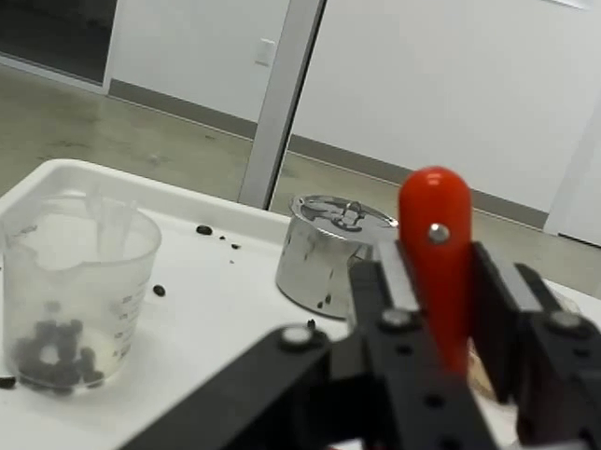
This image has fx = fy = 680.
The object referred to as the translucent measuring cup is roughly 11cm long.
The width of the translucent measuring cup is 7cm.
Looking through the camera, the translucent measuring cup is about 40cm away.
